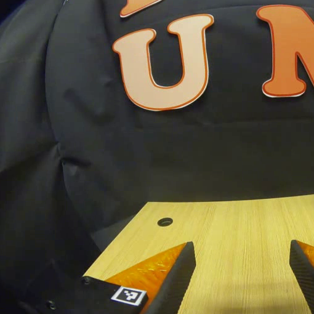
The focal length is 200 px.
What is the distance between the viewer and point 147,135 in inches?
23.71

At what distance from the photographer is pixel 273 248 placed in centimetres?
35.8

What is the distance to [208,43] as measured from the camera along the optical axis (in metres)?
0.414

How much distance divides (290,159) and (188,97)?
0.351 m

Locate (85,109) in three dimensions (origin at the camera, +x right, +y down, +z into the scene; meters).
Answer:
(-0.235, -0.159, 0.575)

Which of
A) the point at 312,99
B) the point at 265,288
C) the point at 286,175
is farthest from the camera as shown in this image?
the point at 286,175

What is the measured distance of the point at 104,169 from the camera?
66.4 cm

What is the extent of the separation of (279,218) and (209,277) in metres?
0.285

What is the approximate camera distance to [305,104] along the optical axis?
0.379 metres

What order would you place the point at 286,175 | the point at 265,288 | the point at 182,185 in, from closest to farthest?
the point at 265,288 → the point at 286,175 → the point at 182,185

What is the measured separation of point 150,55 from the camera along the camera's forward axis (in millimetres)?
476

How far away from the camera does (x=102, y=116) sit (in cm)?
60.3

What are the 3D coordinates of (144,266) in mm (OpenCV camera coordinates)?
(-16, 81, 116)

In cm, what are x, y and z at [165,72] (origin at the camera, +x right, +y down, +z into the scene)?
(0.3, -24.7, 48.3)

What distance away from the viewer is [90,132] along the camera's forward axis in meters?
0.607

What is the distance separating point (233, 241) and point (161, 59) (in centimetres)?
56.7

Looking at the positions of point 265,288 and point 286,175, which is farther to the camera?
point 286,175

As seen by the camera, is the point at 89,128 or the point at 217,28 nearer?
the point at 217,28

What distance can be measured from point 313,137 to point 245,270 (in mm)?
434

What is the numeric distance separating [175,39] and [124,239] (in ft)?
2.104

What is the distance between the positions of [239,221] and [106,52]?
0.698 metres

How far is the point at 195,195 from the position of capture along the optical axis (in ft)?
2.091
